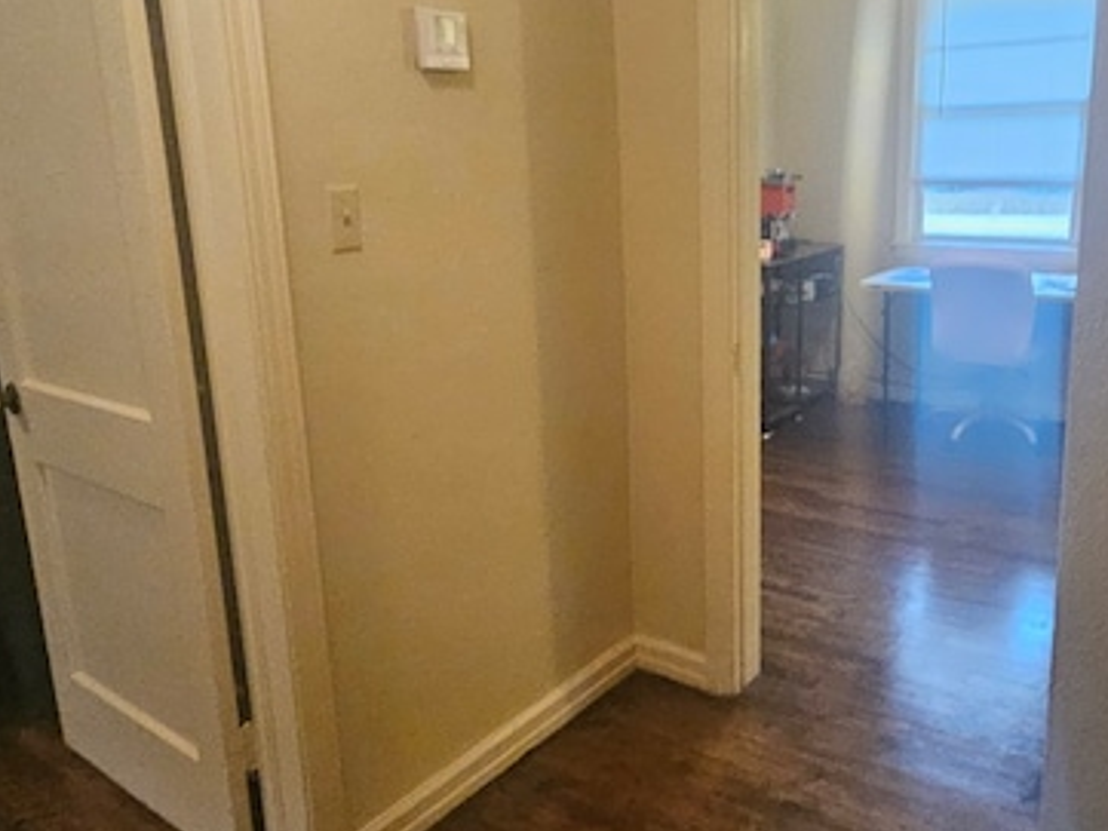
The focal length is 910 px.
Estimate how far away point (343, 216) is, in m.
1.64
